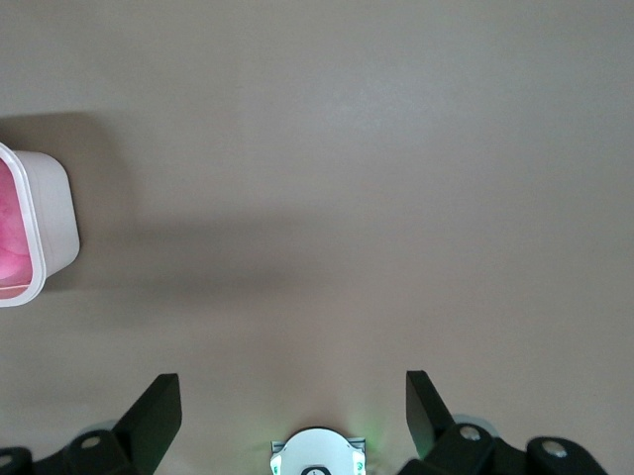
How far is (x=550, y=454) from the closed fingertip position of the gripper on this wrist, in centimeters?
9.8

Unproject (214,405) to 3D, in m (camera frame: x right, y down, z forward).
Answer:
(-0.204, 0.323, 0.740)

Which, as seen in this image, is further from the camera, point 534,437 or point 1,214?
point 534,437

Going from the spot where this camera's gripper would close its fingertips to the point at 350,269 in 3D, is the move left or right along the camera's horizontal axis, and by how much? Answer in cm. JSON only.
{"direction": "right", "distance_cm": 6.5}

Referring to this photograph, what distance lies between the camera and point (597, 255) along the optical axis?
0.673 m

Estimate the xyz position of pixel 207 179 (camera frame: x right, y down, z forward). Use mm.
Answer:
(-188, -100, 644)

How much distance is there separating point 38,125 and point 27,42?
12.5cm

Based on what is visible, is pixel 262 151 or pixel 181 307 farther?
pixel 181 307

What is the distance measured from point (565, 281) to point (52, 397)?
987 millimetres

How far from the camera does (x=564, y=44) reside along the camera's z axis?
597 millimetres

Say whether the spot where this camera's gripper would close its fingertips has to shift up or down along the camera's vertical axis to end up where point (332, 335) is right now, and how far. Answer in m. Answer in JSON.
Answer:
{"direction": "down", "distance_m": 0.119}

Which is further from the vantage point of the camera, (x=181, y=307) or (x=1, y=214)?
(x=181, y=307)

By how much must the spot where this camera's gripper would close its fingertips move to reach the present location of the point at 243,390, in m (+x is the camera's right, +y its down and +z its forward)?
(-0.135, 0.231, 0.569)

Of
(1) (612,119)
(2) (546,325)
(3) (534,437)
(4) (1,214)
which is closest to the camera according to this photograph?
(4) (1,214)

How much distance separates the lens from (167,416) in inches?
5.61

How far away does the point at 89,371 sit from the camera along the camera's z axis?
0.723 meters

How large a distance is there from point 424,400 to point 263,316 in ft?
1.945

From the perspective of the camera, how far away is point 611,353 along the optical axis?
0.715m

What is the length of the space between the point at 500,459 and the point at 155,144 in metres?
0.655

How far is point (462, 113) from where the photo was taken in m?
0.621

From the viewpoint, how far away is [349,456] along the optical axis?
28.70 inches

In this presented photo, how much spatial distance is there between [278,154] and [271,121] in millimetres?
55

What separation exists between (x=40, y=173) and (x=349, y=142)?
0.464m

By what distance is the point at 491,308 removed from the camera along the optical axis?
0.696 metres

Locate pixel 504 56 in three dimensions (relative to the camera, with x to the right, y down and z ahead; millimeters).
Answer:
(293, -289, 601)

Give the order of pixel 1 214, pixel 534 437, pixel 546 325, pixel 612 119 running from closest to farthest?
pixel 1 214 < pixel 612 119 < pixel 546 325 < pixel 534 437

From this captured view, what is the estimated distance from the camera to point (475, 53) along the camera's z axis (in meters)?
0.601
